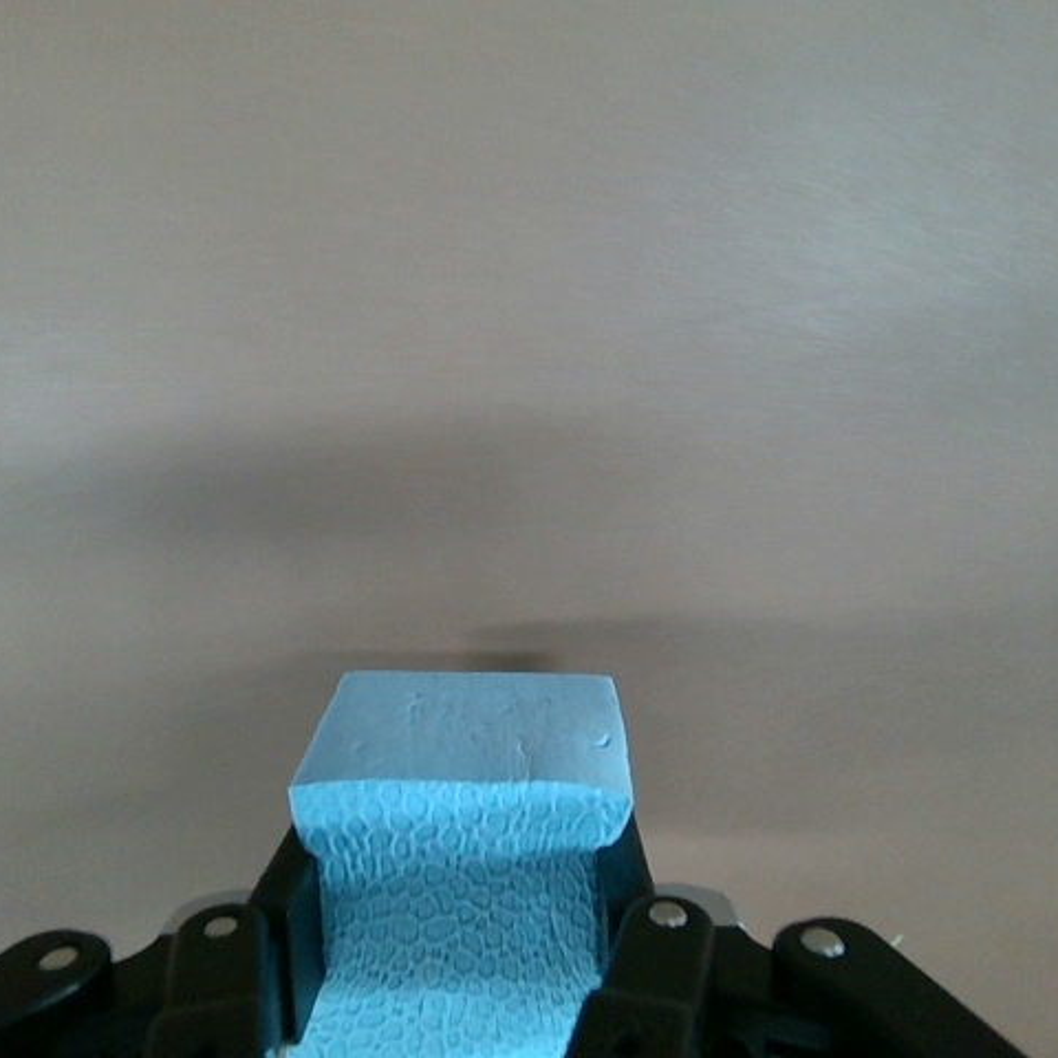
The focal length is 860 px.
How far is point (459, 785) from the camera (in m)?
0.138
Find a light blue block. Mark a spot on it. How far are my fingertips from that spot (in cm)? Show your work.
Where the fingertips would meet: at (464, 843), depth ≈ 16.4 cm
Light blue block: at (459, 799), depth ≈ 13.8 cm
Ahead = object depth − fingertip depth = 13.8 − 16.4 = -2.6 cm
Right of the fingertips ≈ 0.1 cm
Down from the fingertips ≈ -1.7 cm
Total distance = √(ahead² + right² + down²) = √((-2.6)² + 0.1² + (-1.7)²) = 3.1 cm
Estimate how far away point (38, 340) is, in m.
0.215
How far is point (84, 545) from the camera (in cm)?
22.4
